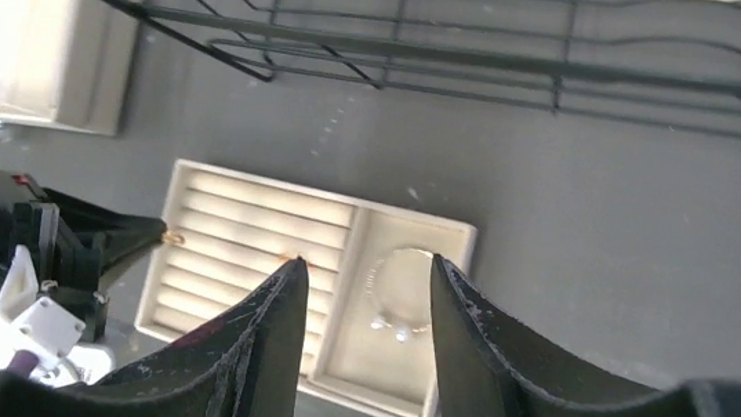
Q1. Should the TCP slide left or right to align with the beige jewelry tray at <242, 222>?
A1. From what I can see, left.

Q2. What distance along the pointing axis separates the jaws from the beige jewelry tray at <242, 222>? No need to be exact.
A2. Something like 16 cm.

